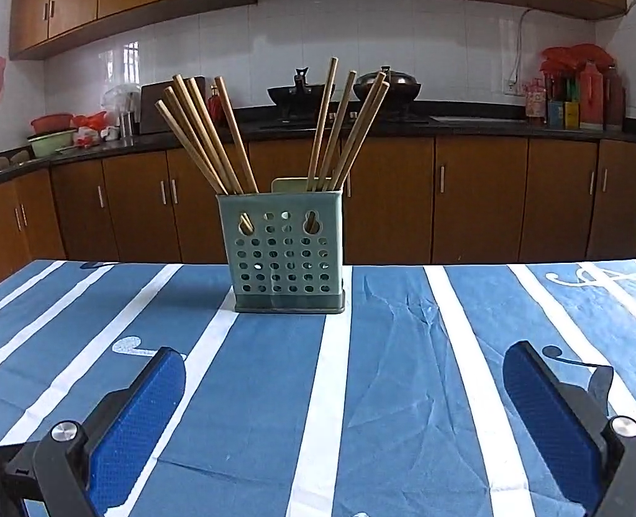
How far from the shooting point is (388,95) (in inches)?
61.87

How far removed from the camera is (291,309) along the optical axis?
17.57 inches

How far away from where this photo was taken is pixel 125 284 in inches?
20.79

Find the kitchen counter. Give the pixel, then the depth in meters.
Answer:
(471, 123), 1.508 meters

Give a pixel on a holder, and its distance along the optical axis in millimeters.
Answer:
[282, 257], 420 millimeters

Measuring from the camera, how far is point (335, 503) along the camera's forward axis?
0.21 metres

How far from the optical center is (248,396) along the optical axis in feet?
1.04

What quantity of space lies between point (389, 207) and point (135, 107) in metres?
1.64

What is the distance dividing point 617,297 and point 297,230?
43.7 centimetres

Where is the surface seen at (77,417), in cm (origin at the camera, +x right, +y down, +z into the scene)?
(-21.9, 14.5, 27.5)

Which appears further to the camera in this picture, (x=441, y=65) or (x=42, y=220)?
(x=441, y=65)

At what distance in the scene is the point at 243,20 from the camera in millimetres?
1816

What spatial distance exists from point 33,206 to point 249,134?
1202mm

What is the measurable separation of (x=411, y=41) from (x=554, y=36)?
890 mm

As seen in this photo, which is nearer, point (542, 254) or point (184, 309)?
point (184, 309)

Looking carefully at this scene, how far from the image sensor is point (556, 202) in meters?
1.46

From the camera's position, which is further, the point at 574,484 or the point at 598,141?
the point at 598,141

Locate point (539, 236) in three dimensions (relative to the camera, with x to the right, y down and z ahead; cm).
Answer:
(100.2, -9.1, 153.5)

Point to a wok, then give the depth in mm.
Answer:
(300, 92), 1548 mm

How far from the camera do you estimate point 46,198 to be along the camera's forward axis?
1.65m

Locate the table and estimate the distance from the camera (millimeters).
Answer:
(408, 332), 395 millimeters
